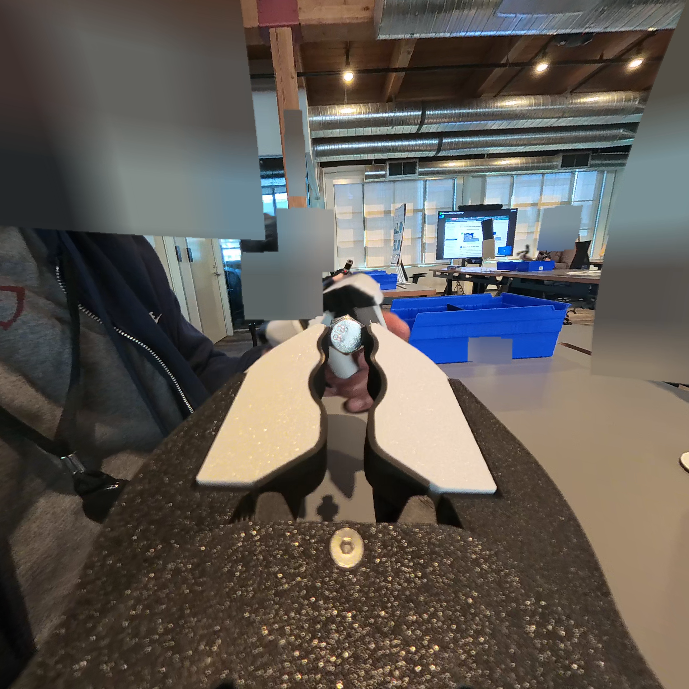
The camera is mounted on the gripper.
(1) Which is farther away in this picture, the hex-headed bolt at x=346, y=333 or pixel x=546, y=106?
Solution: pixel x=546, y=106
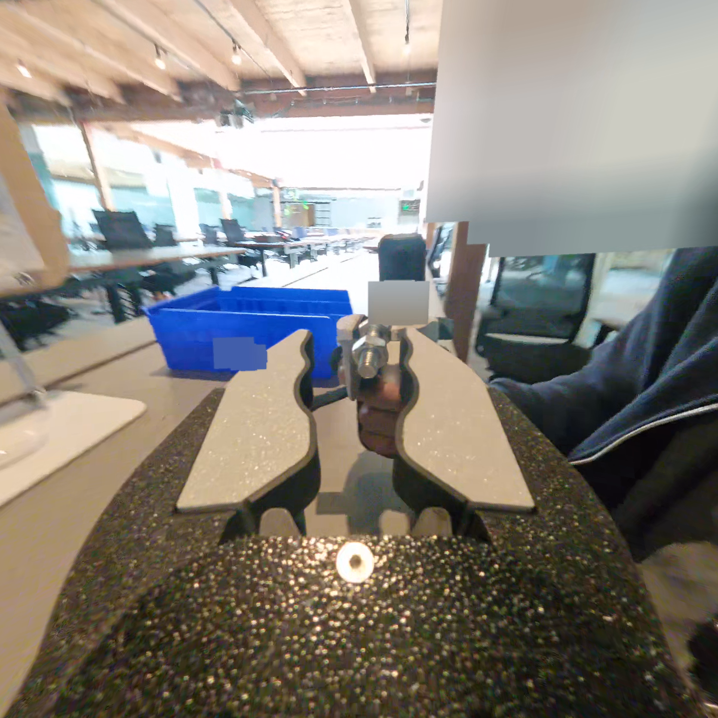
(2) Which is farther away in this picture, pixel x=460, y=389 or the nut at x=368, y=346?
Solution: the nut at x=368, y=346
